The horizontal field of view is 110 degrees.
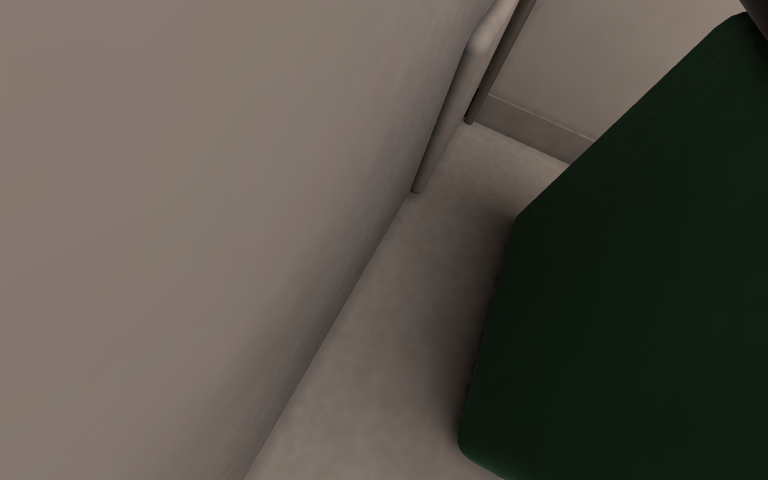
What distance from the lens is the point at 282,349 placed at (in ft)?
1.535

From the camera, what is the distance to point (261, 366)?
1.309 ft

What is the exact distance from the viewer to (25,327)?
98 mm

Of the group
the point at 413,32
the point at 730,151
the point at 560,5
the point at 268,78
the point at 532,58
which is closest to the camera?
the point at 268,78

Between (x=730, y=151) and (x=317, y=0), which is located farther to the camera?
(x=730, y=151)

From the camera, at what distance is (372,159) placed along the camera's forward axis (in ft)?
1.403

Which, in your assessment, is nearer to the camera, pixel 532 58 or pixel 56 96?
pixel 56 96

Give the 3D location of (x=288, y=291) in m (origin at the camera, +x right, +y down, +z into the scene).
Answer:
(-0.124, 0.067, 0.352)

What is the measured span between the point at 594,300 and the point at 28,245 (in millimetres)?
763

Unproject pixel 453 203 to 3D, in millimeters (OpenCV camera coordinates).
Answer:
(351, -184, 1370)

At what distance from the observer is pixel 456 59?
29.16 inches

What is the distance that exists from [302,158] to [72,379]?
18.2cm

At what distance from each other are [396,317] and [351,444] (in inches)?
16.50

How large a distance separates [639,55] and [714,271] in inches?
52.99

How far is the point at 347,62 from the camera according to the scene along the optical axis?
0.219 metres

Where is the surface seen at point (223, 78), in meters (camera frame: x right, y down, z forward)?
(-0.074, -0.074, 0.125)

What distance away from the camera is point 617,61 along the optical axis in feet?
4.078

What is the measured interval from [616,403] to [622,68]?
1521 mm

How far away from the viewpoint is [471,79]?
84.4 cm

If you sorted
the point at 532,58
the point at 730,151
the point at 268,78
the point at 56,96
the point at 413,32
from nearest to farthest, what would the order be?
the point at 56,96 < the point at 268,78 < the point at 413,32 < the point at 730,151 < the point at 532,58

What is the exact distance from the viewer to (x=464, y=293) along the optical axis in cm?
114.1

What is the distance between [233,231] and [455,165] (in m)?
1.469

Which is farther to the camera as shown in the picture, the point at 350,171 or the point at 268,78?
the point at 350,171
